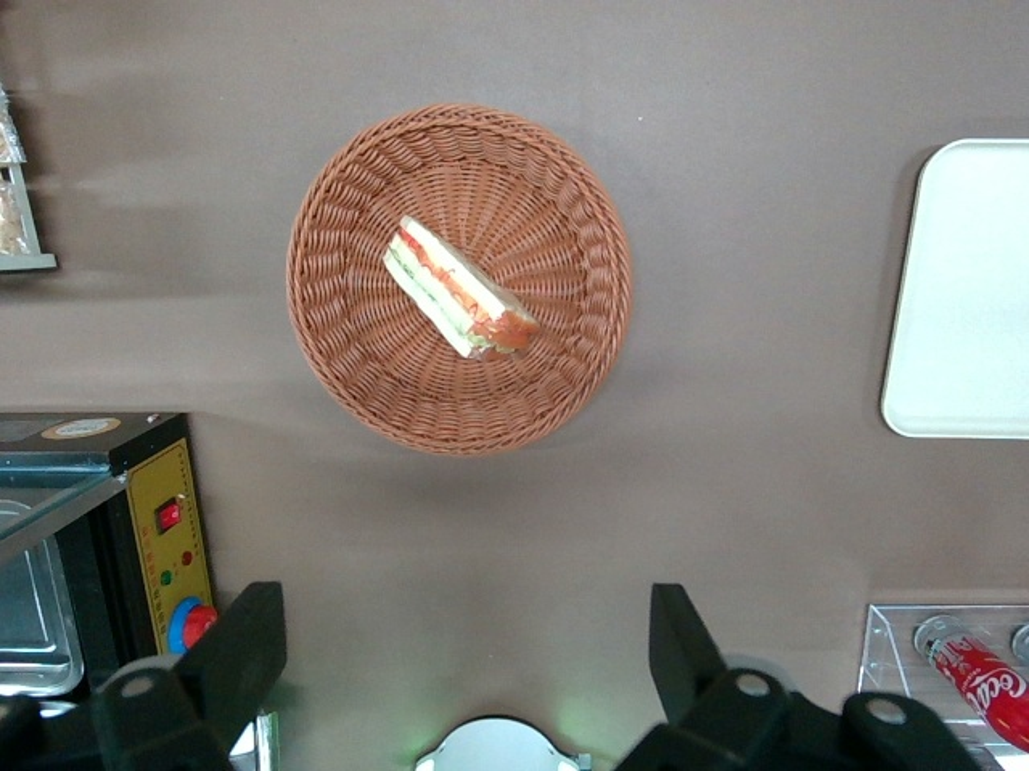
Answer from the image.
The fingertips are 0.435 meters off the work surface.
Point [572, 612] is 0.000 meters above the work surface.
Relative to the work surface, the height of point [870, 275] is 0.000 meters.
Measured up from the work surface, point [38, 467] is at 0.125 meters.
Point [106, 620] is 0.127 meters above the work surface.
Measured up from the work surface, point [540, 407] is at 0.035 meters.
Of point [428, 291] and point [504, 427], point [428, 291] is higher.
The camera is 0.580 meters above the work surface.
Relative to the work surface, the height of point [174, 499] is 0.047 meters.
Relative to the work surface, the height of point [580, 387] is 0.049 meters.
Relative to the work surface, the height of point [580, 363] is 0.034 meters.
